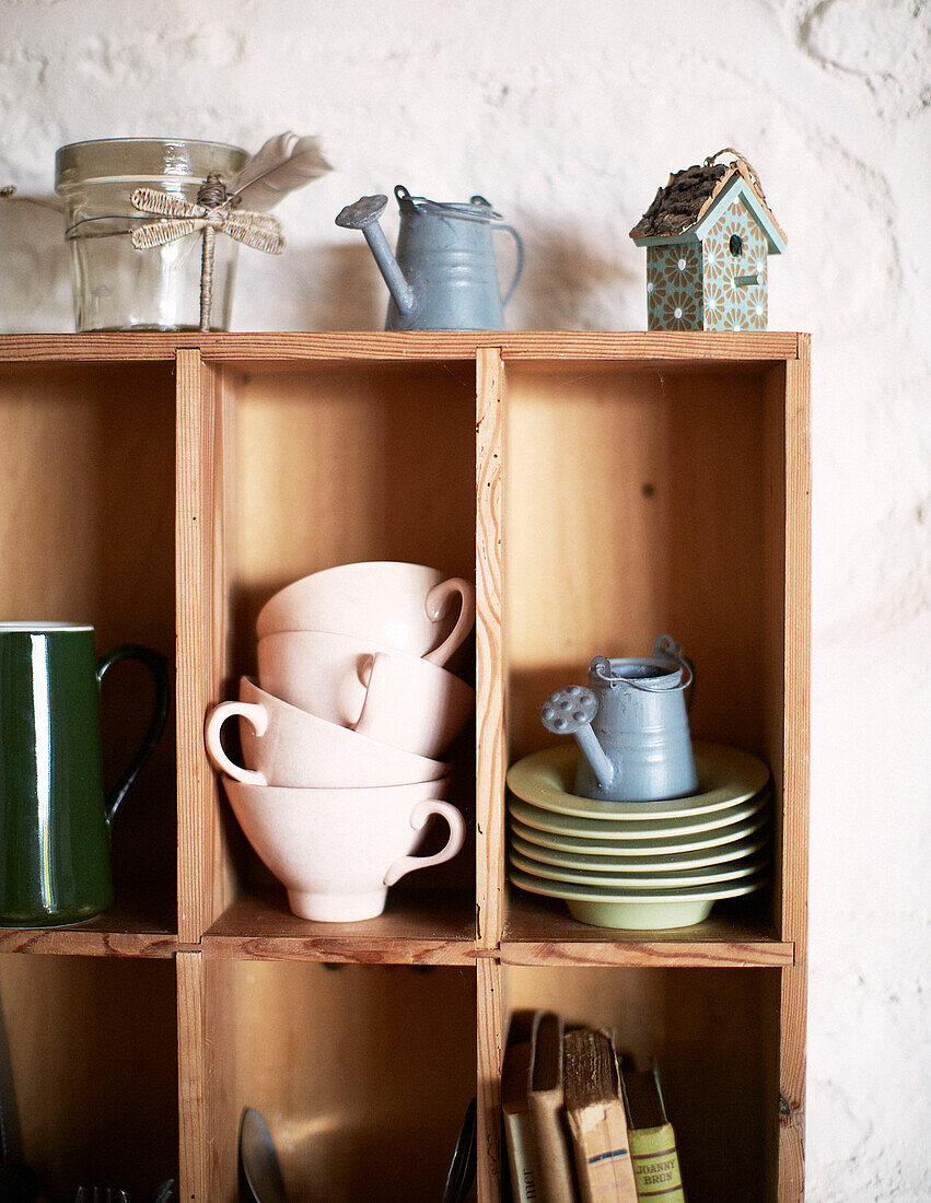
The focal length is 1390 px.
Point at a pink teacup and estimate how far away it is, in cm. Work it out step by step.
Position in the image: (341, 841)
Edges: (248, 839), (462, 841)
Span in pixels = sqrt((462 - 248)^2 + (841 - 839)^2) = 214 px
Physical span ≈ 11.1 cm
Distance = focal length * physical span / span in pixels = 1390 * 11.1 / 214 = 72.1 cm
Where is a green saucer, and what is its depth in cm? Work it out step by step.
Position in the image: (641, 863)
Edges: (516, 851), (764, 845)
Span in pixels = sqrt((764 - 516)^2 + (851 - 845)^2) = 248 px
Physical span ≈ 12.6 cm
Distance = focal length * physical span / span in pixels = 1390 * 12.6 / 248 = 70.6 cm
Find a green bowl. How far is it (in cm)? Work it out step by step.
Position in the image: (638, 903)
Edges: (510, 879), (765, 885)
Span in pixels = sqrt((765 - 510)^2 + (885 - 879)^2) = 255 px
Physical span ≈ 13.1 cm
Distance = focal length * physical span / span in pixels = 1390 * 13.1 / 255 = 71.4 cm
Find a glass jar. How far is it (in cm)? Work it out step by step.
Position in the image: (113, 220)
Edges: (125, 139), (156, 328)
Span in pixels = sqrt((156 - 125)^2 + (328 - 139)^2) = 192 px
Physical span ≈ 10.3 cm
Distance = focal length * physical span / span in pixels = 1390 * 10.3 / 192 = 74.6 cm
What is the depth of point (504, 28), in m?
0.805
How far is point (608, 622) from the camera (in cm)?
80.9
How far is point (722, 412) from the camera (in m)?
0.796
